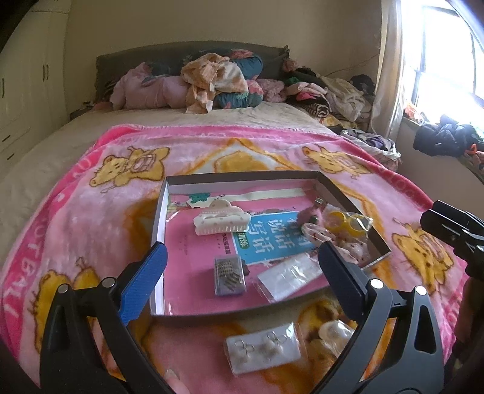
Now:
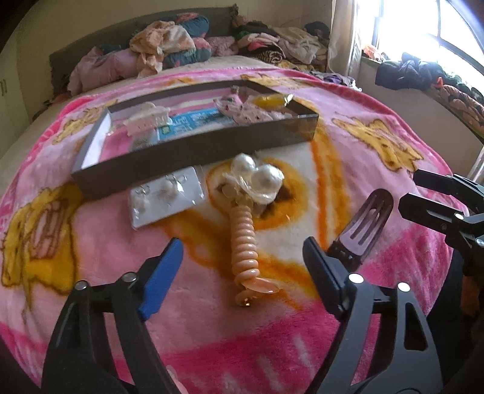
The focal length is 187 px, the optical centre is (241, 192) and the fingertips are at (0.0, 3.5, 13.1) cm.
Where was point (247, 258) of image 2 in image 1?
out of view
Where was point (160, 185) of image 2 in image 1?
[261, 341]
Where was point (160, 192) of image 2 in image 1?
[260, 347]
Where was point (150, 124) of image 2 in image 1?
[225, 229]
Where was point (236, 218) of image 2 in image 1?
[321, 368]
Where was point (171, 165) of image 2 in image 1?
[266, 312]
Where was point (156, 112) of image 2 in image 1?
[234, 219]
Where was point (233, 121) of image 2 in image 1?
[315, 249]
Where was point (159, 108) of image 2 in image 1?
[237, 213]
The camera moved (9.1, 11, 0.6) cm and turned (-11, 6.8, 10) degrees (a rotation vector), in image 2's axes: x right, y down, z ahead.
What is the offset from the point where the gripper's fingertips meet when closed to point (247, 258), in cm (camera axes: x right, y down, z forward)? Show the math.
Same point in image 1: out of view, so can't triangulate
Depth: about 11.3 cm
Right of the camera: about 0.4 cm
Down from the camera: about 4.2 cm
From the fingertips = (right, down, depth) - fingertips = (0.4, 4.2, 11.3) - (0.0, 3.5, 13.1) = (0.4, 0.7, -1.8) cm
Is that point where the fingertips would close? yes
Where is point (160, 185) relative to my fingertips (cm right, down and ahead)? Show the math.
Same point in image 1: (261, 341)
Lens distortion: too large to triangulate
Depth: about 14.6 cm
Right of the camera: about -6.8 cm
Down from the camera: about -0.6 cm
From the fingertips = (right, down, depth) - fingertips = (-6.8, -0.6, 14.6) - (0.0, 3.5, 13.1) = (-6.8, -4.1, 1.5) cm
Is that point where the fingertips would close? no
